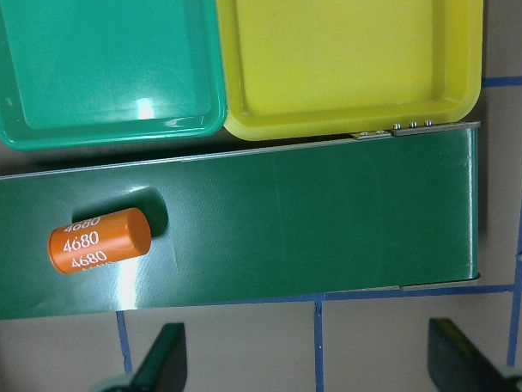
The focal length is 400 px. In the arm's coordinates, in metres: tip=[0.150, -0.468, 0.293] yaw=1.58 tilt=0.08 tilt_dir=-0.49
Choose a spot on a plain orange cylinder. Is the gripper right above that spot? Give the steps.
Plain orange cylinder: at (117, 236)
Going straight down, the gripper lands at: (297, 206)
Offset right in the image ~ -0.166 m
Offset up in the image ~ -0.019 m
Image right, in the arm's axes = (cos(yaw), sin(yaw)) = (cos(1.58), sin(1.58)) = (-0.009, 1.000)
Image up, in the arm's axes = (-sin(yaw), cos(yaw)) = (-1.000, -0.009)
Move = offset right * image right + offset up * image up = -0.166 * (-0.009, 1.000) + (-0.019) * (-1.000, -0.009) = (0.020, -0.166) m
Target = tip + move = (0.150, -0.468) + (0.020, -0.166) = (0.170, -0.634) m
Length of the move = sqrt(0.020**2 + (-0.166)**2) = 0.167 m
Lined up (within 0.02 m)? 0.167 >= 0.02, so no
